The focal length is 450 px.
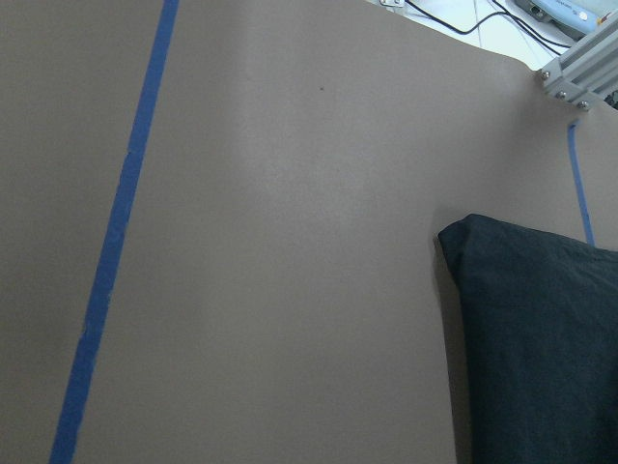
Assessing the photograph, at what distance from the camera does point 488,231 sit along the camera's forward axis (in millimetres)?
351

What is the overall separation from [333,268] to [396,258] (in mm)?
52

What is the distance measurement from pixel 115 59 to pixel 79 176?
0.087 m

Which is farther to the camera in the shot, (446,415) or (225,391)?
(446,415)

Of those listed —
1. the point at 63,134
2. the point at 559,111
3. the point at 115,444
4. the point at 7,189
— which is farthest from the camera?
the point at 559,111

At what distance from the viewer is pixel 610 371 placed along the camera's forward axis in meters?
0.340

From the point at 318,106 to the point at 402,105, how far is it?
0.081 metres

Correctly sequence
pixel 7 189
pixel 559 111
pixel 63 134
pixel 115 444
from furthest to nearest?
pixel 559 111, pixel 63 134, pixel 7 189, pixel 115 444

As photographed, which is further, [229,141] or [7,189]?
[229,141]

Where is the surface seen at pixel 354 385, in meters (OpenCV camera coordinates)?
(0.028, 0.092, 0.275)

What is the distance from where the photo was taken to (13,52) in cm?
26.3

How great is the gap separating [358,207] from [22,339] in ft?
0.709

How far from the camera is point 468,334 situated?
1.046ft

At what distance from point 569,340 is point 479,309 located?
0.075 metres

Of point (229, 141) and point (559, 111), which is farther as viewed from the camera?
point (559, 111)

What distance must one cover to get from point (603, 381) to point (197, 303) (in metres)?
0.300

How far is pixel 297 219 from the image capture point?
30.0cm

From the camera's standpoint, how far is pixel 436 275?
330 mm

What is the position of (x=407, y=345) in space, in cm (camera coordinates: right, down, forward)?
(6.5, 7.4, 29.9)

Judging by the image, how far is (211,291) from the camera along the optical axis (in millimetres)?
260

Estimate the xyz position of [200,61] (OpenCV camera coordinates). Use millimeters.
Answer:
(-76, -121, 313)

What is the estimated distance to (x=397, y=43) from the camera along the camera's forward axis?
1.325 ft

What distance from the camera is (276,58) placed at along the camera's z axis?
34.1cm
